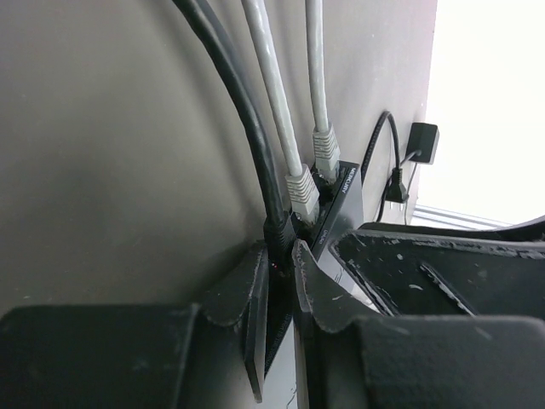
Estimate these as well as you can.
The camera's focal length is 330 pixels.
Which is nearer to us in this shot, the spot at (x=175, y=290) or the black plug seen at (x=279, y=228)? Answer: the spot at (x=175, y=290)
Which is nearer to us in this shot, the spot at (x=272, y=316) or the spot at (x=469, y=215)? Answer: the spot at (x=272, y=316)
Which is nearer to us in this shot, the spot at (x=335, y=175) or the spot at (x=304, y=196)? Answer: the spot at (x=304, y=196)
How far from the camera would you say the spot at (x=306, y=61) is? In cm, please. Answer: 15.5 cm
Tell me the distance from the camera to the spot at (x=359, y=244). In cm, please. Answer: 13.5 cm
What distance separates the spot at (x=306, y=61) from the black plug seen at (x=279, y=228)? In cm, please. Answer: 8.0 cm
